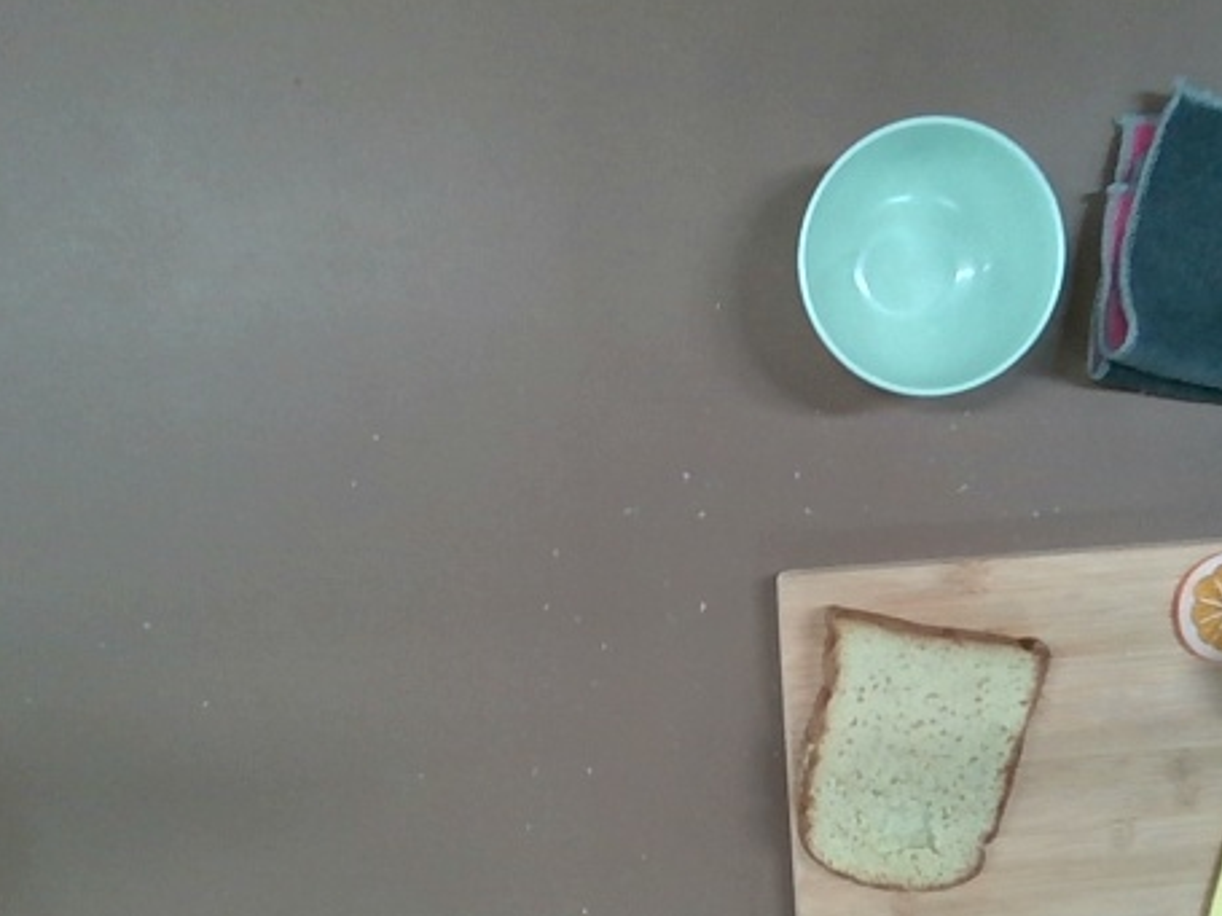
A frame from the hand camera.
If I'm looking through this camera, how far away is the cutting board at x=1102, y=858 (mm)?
570 millimeters or so.
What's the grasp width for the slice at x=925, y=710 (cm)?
Around 11.0 centimeters across.
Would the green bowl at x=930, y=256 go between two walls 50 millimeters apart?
No
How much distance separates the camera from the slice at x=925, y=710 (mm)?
Estimated at 524 millimeters.
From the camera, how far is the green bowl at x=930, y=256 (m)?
Maybe 0.501 meters.
